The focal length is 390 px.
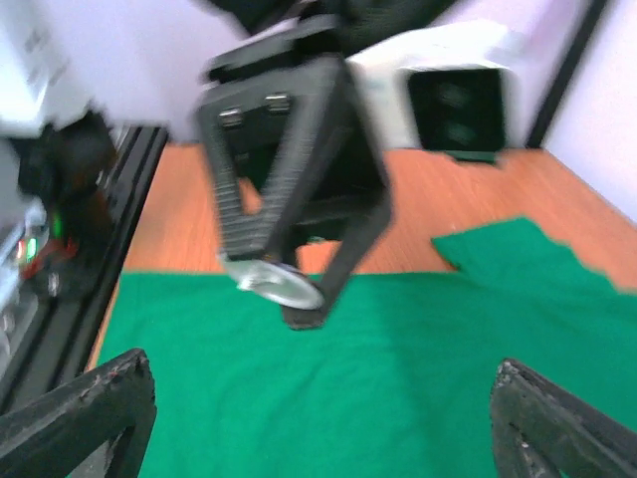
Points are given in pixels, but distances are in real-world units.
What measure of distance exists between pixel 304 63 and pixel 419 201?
17.61 inches

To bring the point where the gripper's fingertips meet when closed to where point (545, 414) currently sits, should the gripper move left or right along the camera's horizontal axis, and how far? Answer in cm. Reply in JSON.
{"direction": "right", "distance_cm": 4.0}

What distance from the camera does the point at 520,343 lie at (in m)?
0.394

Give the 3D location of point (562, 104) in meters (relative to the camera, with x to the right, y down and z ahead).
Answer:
(0.470, -0.255, 0.740)

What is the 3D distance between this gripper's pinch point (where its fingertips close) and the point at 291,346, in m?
0.284

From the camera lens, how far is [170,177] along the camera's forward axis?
573 mm

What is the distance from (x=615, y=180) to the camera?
0.635 m

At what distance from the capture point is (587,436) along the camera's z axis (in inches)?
2.38

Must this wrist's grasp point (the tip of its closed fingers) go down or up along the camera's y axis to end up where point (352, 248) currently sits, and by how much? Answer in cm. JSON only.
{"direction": "up", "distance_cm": 2.7}

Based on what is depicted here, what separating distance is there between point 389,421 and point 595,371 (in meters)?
0.219

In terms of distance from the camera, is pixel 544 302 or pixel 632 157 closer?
pixel 544 302

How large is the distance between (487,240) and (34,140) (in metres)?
0.519

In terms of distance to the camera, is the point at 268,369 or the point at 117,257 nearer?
the point at 268,369

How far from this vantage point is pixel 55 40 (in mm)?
343

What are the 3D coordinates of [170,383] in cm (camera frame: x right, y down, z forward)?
(-12.6, 12.5, 32.9)

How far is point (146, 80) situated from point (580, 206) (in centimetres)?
73.6

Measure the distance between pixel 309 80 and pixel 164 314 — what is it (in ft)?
1.012

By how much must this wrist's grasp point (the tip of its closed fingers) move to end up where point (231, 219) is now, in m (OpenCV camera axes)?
(-0.032, -0.039, 0.040)

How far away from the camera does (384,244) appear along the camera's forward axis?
0.498 m

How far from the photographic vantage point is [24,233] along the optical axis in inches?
17.70

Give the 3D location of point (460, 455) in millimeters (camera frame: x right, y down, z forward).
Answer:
(112, 173, 305)

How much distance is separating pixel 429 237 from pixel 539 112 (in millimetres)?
455

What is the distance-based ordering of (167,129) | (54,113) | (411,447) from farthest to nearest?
(167,129) > (54,113) > (411,447)

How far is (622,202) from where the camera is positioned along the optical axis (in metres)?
0.624

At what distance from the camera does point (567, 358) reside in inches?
15.13

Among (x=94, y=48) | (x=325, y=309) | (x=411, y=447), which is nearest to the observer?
(x=325, y=309)

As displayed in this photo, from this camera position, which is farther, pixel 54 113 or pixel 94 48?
pixel 94 48
